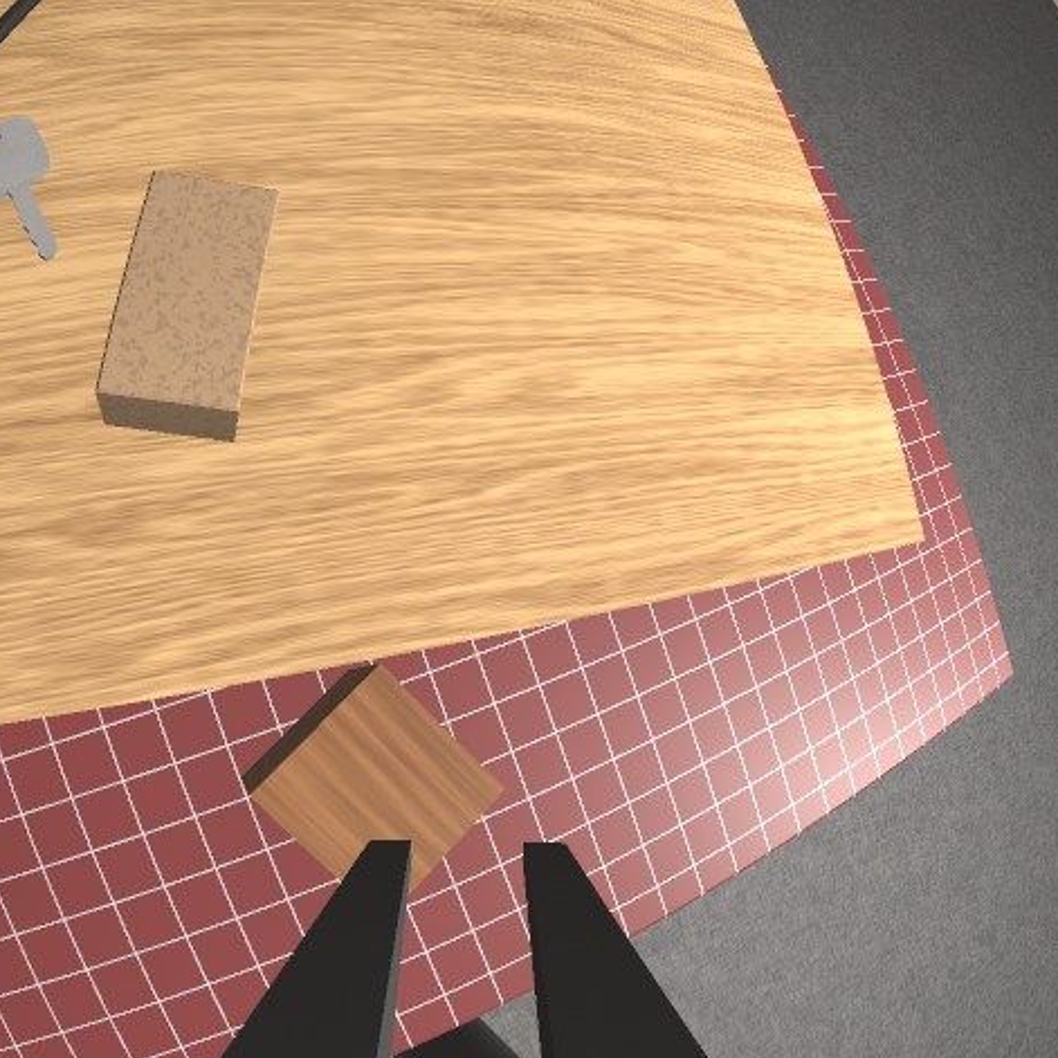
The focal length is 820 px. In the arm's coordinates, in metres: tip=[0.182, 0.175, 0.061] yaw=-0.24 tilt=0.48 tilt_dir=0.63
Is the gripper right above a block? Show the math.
Block: pixel (371, 776)
Where the gripper would land: (379, 803)
Error right in the image: about -0.002 m
Error up in the image: about 0.007 m
Image right, in the arm's axes = (cos(yaw), sin(yaw)) = (cos(-0.24), sin(-0.24)) = (0.971, -0.238)
Image up, in the arm's axes = (-sin(yaw), cos(yaw)) = (0.238, 0.971)
Move = error right * image right + error up * image up = -0.002 * (0.971, -0.238) + 0.007 * (0.238, 0.971) = (0.000, 0.007) m
Goal = tip + move = (0.182, 0.175) + (0.000, 0.007) = (0.182, 0.182) m
Length of the move = sqrt(0.000^2 + 0.007^2) = 0.007 m
Lined up (within 0.02 m)? 0.007 < 0.02, so yes
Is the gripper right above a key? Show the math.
Key: pixel (10, 174)
Where the gripper would land: (379, 803)
Error right in the image: about -0.119 m
Error up in the image: about 0.173 m
Image right, in the arm's axes = (cos(yaw), sin(yaw)) = (cos(-0.24), sin(-0.24)) = (0.971, -0.238)
Image up, in the arm's axes = (-sin(yaw), cos(yaw)) = (0.238, 0.971)
Move = error right * image right + error up * image up = -0.119 * (0.971, -0.238) + 0.173 * (0.238, 0.971) = (-0.074, 0.196) m
Goal = tip + move = (0.182, 0.175) + (-0.074, 0.196) = (0.108, 0.371) m
Length of the move = sqrt((-0.074)^2 + 0.196^2) = 0.210 m
Lined up (within 0.02 m)? 0.210 >= 0.02, so no
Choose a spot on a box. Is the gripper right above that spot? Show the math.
Box: pixel (187, 308)
Where the gripper would land: (379, 803)
Error right in the image: about -0.053 m
Error up in the image: about 0.119 m
Image right, in the arm's axes = (cos(yaw), sin(yaw)) = (cos(-0.24), sin(-0.24)) = (0.971, -0.238)
Image up, in the arm's axes = (-sin(yaw), cos(yaw)) = (0.238, 0.971)
Move = error right * image right + error up * image up = -0.053 * (0.971, -0.238) + 0.119 * (0.238, 0.971) = (-0.023, 0.128) m
Goal = tip + move = (0.182, 0.175) + (-0.023, 0.128) = (0.159, 0.303) m
Length of the move = sqrt((-0.023)^2 + 0.128^2) = 0.130 m
Lined up (within 0.02 m)? 0.130 >= 0.02, so no
